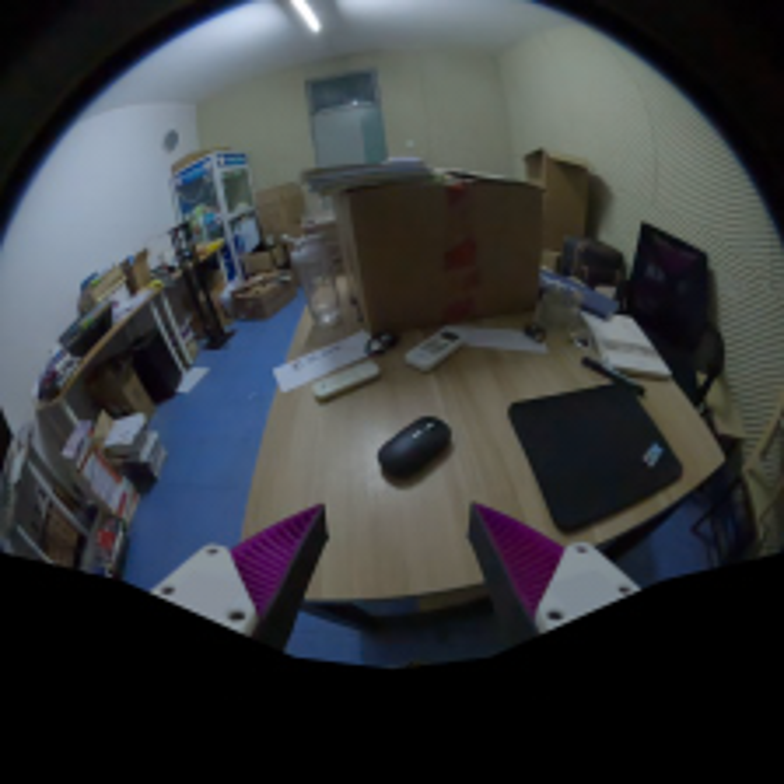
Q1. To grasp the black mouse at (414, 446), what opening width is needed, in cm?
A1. Roughly 5.7 cm.

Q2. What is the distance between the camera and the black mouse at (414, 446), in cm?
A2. Somewhere near 36.6 cm.

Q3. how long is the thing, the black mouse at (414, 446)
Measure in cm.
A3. Looks like 10.2 cm.

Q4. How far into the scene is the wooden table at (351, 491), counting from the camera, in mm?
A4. Estimated at 359 mm.

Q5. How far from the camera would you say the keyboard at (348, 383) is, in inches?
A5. Looks like 20.0 in.

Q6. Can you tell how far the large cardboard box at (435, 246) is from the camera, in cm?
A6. 52.6 cm or so.

